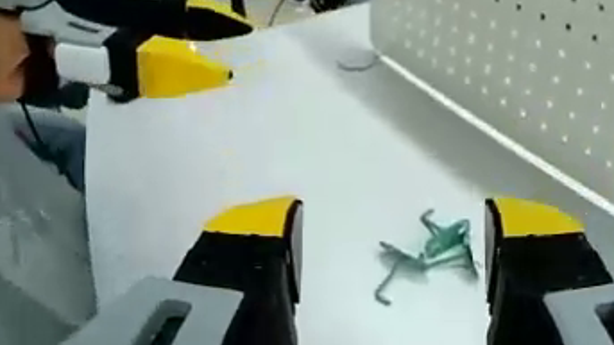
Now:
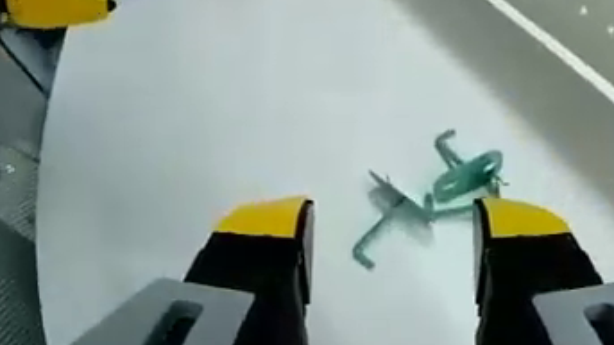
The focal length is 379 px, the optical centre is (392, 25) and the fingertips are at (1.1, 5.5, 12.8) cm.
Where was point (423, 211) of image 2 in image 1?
[420, 264]
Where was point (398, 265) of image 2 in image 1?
[404, 304]
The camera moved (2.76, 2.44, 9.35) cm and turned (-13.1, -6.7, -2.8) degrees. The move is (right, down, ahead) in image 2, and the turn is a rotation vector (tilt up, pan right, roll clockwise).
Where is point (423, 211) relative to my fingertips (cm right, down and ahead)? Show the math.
In image 1: (420, 264)
Lens distortion: too large to triangulate
Depth by eye ≈ 18.1 cm
Right of the camera ≈ 1.6 cm
Down from the camera ≈ 9.7 cm
From the fingertips = (right, down, depth) - fingertips = (1.6, 9.7, 18.1) - (1.1, 5.5, 12.8) = (0.5, 4.2, 5.3) cm
Is that point where the fingertips would close? no
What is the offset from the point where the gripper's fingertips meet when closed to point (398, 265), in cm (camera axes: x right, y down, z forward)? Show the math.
In image 1: (404, 304)
Lens distortion: too large to triangulate
Depth by eye ≈ 16.2 cm
Right of the camera ≈ 0.3 cm
Down from the camera ≈ 12.0 cm
From the fingertips = (right, down, depth) - fingertips = (0.3, 12.0, 16.2) - (1.1, 5.5, 12.8) = (-0.8, 6.5, 3.4) cm
Is that point where the fingertips would close? no
